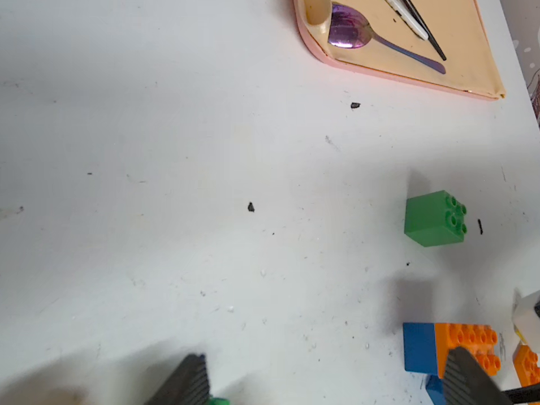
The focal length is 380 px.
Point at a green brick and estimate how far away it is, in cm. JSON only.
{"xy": [435, 226], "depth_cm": 31.0}
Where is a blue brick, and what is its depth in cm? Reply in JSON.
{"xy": [420, 342], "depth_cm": 28.2}
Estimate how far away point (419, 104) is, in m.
0.408
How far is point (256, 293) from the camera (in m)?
0.220
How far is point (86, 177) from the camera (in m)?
0.177
